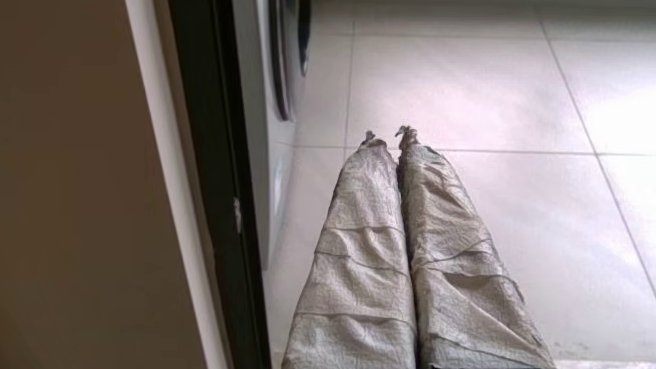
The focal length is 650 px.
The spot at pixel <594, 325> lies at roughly 127 cm from the camera.
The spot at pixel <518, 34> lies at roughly 232 cm from the camera.
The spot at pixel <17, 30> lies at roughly 52 cm from the camera.
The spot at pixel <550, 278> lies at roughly 137 cm from the camera.
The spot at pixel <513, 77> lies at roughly 208 cm from the camera.
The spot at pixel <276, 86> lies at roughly 117 cm from the camera.
